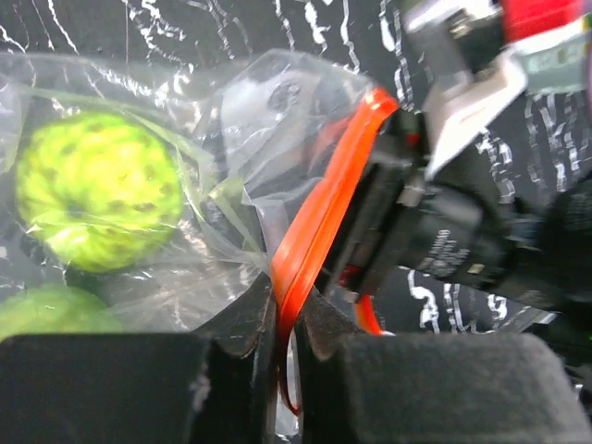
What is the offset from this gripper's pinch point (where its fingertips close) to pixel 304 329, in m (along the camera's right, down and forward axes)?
(0.005, 0.004, -0.070)

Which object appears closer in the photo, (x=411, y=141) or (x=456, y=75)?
(x=456, y=75)

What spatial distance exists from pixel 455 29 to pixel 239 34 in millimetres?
160

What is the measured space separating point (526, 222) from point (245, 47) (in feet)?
0.667

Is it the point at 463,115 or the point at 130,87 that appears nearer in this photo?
the point at 463,115

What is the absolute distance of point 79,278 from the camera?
21.6 cm

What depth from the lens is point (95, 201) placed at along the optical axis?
20.0 cm

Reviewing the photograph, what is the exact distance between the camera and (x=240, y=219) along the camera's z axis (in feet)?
0.784

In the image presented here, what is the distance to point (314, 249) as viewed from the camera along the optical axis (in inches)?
4.49

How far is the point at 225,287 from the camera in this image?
0.841 ft

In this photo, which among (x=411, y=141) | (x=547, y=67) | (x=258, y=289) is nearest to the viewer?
(x=258, y=289)

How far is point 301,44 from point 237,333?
0.247 metres

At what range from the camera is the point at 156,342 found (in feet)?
0.108

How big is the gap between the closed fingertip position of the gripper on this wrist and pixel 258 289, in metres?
0.041

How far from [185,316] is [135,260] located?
0.171ft

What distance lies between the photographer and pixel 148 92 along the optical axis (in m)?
0.223

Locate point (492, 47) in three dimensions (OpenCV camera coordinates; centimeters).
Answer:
(7.4, -6.5, 13.1)

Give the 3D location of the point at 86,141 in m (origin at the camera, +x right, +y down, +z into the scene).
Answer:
(-0.111, -0.045, 0.196)

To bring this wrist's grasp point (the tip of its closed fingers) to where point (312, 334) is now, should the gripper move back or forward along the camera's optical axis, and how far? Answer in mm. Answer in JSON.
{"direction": "back", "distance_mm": 74}

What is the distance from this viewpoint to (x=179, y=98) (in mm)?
232

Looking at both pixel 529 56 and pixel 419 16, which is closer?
pixel 419 16

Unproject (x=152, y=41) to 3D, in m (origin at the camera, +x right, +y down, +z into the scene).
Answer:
(-0.085, -0.113, 0.221)

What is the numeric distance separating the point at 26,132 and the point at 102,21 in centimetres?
7.7

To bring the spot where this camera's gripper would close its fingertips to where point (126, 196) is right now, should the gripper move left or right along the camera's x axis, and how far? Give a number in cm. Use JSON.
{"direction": "left", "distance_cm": 9.1}

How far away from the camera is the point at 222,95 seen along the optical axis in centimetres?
24.5

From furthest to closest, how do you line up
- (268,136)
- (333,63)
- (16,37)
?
1. (333,63)
2. (268,136)
3. (16,37)

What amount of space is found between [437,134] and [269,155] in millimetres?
130
